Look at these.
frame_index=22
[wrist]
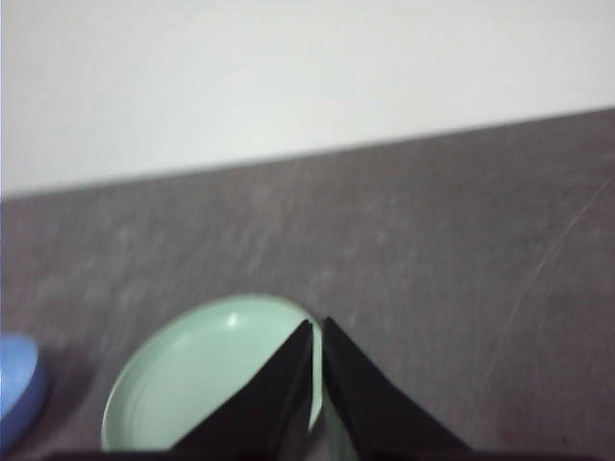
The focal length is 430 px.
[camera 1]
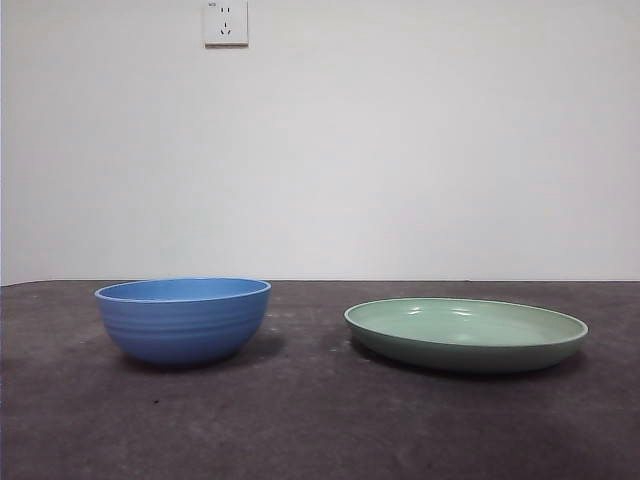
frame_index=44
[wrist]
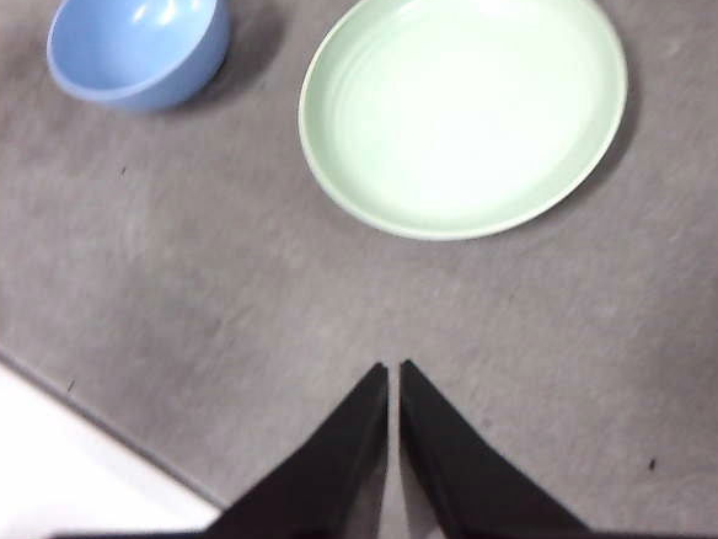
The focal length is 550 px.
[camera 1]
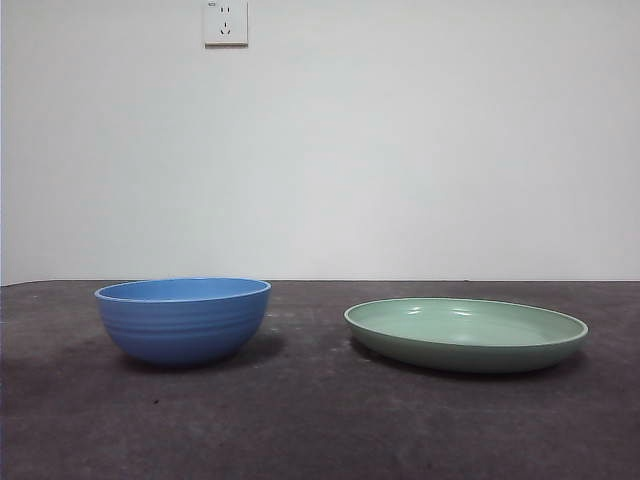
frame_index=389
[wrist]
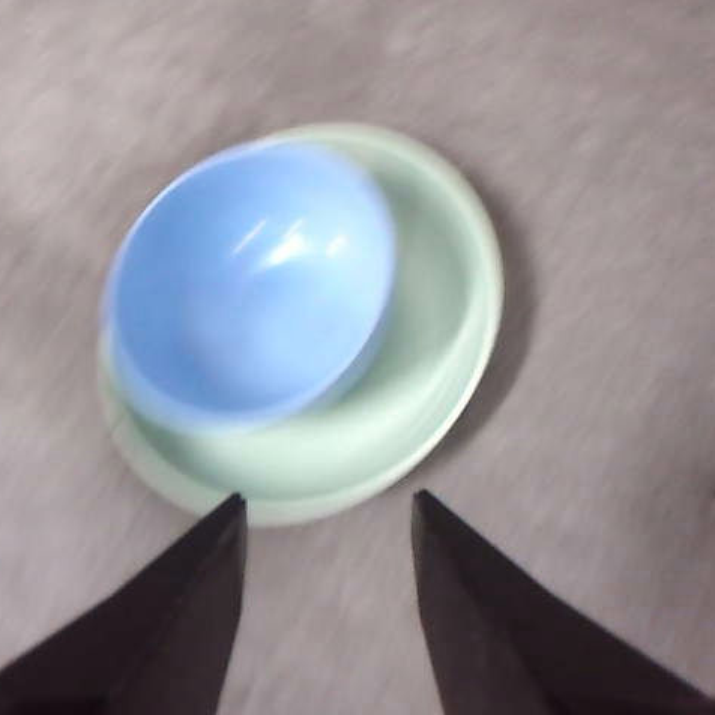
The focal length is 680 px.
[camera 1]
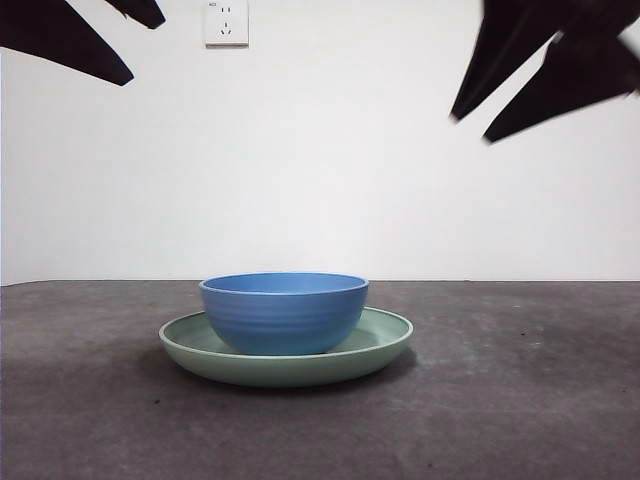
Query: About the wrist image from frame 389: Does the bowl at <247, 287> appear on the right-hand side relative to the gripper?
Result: no
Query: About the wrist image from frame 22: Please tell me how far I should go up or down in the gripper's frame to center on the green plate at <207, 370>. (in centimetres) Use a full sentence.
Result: The up/down move of the end effector in its own frame that lines it up with the green plate at <207, 370> is 20.7 centimeters down.
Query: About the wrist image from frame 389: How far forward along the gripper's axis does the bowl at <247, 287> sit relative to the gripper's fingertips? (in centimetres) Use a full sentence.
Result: Along where the gripper points, the separation between its tips and the bowl at <247, 287> is 22.5 centimeters.
